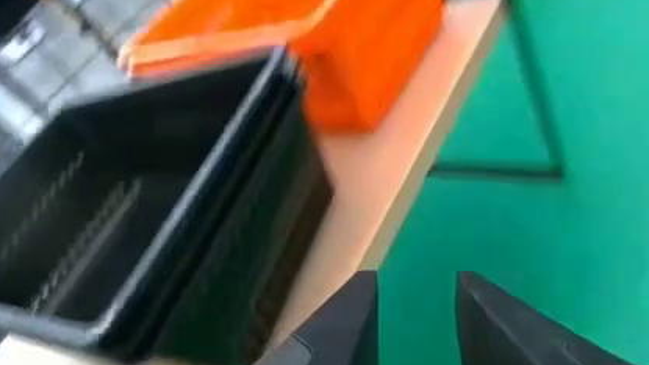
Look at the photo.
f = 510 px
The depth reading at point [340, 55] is 21.2 cm.
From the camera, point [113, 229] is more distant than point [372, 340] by 19.8 cm.
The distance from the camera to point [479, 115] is 45.3 cm.
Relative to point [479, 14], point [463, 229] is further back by 10.7 cm.
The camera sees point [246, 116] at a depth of 16.8 cm.
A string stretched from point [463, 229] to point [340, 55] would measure 21.1 cm.
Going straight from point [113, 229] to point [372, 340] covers 23.2 cm.
